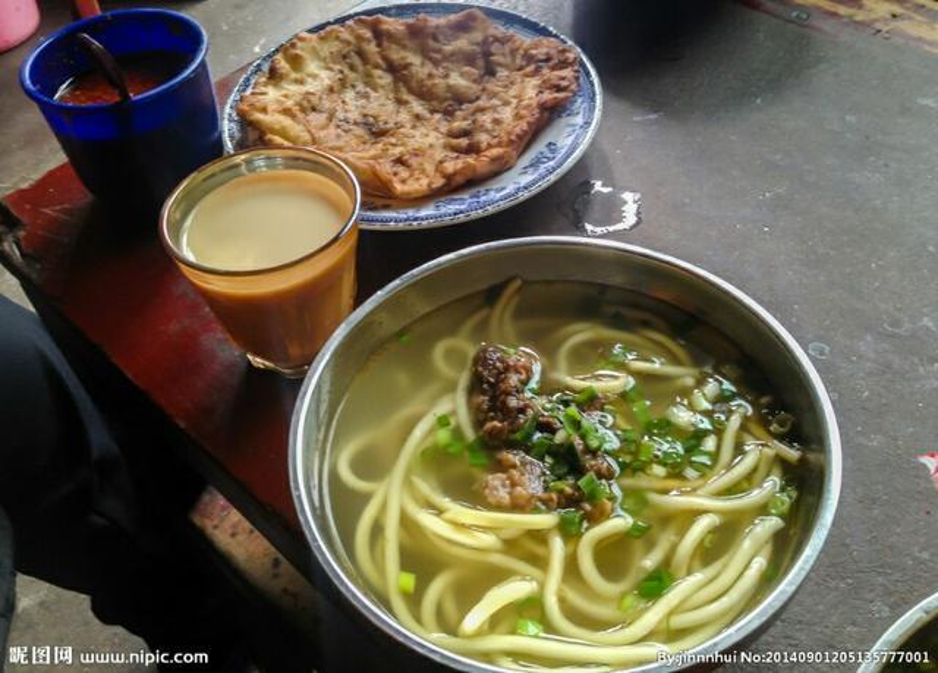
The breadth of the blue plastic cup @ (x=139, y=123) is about 9.0 centimetres.
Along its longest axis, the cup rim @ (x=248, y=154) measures 8.5 centimetres.
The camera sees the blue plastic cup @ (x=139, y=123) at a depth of 55.3 centimetres.
